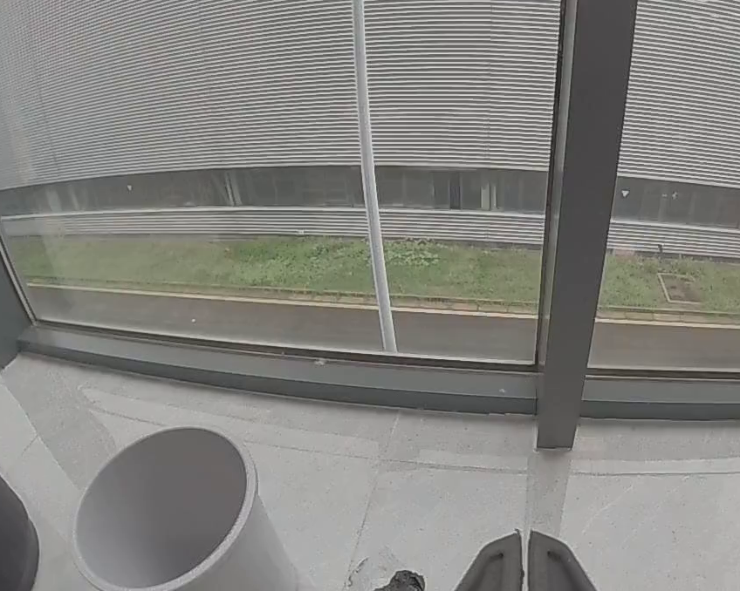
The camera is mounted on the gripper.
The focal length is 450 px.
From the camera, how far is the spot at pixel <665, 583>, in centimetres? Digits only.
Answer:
46.3
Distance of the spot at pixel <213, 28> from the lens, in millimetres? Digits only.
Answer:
676
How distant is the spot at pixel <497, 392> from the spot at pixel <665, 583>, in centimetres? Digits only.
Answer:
42.0
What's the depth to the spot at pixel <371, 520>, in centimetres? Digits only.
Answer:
65.5
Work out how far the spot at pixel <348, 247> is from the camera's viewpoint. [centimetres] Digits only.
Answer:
81.0
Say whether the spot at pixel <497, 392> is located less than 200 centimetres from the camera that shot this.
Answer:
Yes.
